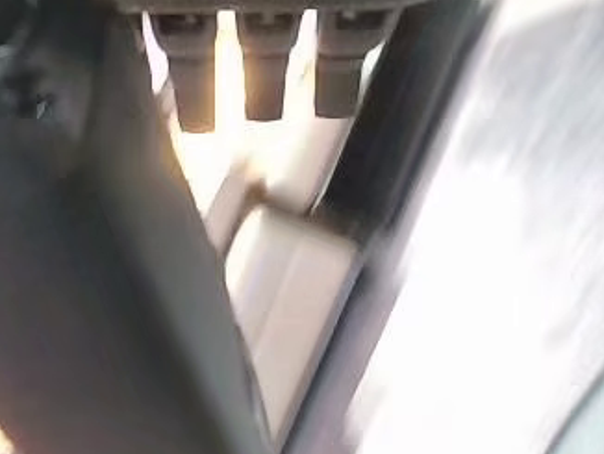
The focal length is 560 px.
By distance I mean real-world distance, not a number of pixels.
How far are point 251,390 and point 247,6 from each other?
64mm

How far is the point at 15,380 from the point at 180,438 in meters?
0.03

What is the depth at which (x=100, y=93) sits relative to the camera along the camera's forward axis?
0.185ft

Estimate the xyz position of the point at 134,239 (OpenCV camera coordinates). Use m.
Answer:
(-0.019, 0.002, 0.063)

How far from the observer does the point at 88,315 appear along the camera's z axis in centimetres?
6.2

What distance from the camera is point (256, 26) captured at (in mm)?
110

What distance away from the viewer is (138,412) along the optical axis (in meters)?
0.07

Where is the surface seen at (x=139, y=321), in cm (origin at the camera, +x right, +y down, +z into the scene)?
(-2.0, 1.1, 6.7)

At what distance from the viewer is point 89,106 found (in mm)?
54

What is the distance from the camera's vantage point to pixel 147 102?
67mm

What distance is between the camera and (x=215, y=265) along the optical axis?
0.09m

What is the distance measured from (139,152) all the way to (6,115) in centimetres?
1.9

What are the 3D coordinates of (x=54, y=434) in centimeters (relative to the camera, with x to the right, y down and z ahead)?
(-3.3, 2.7, 7.3)

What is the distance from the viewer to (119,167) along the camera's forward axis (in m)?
0.06

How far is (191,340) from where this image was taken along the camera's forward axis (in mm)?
75
